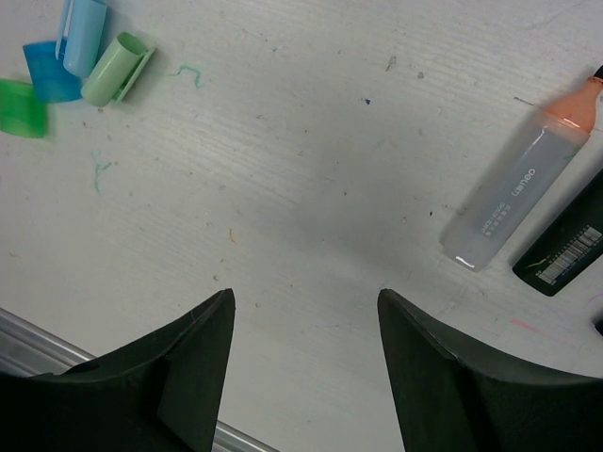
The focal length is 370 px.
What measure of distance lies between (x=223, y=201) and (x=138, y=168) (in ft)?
0.193

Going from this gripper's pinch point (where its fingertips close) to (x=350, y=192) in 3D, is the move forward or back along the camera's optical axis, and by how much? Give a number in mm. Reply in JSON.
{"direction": "forward", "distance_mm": 50}

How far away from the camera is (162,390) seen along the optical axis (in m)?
0.073

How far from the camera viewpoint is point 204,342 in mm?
102

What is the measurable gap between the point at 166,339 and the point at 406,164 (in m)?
0.143

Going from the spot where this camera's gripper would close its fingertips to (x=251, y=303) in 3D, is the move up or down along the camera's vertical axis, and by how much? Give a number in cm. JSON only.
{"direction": "down", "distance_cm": 2.8}

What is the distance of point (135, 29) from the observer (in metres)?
0.199

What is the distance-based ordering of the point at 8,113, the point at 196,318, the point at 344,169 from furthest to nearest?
1. the point at 8,113
2. the point at 344,169
3. the point at 196,318

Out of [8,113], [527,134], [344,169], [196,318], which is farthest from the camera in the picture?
[8,113]

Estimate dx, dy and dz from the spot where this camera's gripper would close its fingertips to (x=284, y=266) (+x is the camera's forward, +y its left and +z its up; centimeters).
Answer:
(7.3, 1.4, -0.3)

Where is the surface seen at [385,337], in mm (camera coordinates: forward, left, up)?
(133, -28, -38)

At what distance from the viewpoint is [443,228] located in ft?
0.630

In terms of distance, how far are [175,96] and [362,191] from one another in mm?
116

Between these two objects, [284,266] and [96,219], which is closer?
[284,266]

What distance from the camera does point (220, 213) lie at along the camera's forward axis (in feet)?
0.727

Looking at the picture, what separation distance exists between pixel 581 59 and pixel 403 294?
0.448 feet

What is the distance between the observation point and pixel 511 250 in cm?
18.8

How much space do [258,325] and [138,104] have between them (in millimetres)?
152

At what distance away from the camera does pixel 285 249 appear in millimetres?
219

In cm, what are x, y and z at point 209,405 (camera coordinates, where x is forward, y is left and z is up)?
(10.8, 2.9, -5.1)

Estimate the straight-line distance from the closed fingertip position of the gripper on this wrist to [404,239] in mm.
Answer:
74

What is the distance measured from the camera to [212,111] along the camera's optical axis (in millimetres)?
203

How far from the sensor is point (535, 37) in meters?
0.158

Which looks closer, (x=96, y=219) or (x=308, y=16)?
(x=308, y=16)

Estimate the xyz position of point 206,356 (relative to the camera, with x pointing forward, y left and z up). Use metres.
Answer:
(0.105, 0.029, -0.035)
